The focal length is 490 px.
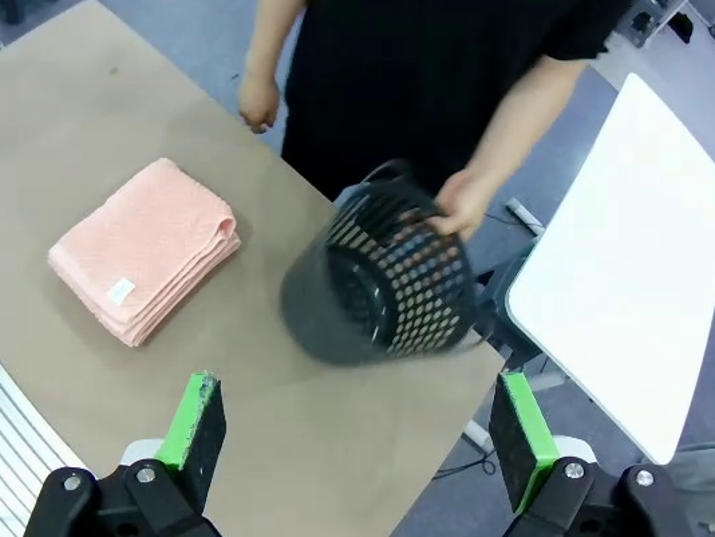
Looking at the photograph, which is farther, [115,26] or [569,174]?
[569,174]

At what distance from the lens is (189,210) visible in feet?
2.322

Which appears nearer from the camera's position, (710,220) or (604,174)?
(604,174)

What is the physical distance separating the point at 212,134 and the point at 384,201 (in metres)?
0.367

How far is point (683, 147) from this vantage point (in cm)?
138.1

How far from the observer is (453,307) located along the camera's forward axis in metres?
0.703

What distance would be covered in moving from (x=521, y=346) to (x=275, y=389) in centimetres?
105.8

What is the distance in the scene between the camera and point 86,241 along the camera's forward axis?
2.107 feet

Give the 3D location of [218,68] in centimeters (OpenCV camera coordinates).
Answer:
(-59.9, -86.8, 192.7)

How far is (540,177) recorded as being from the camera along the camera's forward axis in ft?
7.647

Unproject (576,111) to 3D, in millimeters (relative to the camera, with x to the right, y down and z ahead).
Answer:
(1346, -948, 2654)

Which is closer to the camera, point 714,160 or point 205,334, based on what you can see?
point 205,334

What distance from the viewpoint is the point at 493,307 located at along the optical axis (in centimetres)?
148.6

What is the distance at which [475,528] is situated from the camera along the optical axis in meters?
1.631

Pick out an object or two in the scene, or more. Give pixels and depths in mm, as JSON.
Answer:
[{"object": "towel", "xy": [146, 251], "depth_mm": 672}, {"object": "small label", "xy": [121, 289], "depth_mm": 637}, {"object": "dark basket", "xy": [380, 284], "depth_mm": 744}]

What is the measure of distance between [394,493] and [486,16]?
72.4cm

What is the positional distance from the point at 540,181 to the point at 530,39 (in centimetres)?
182.3

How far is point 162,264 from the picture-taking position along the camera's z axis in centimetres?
67.5
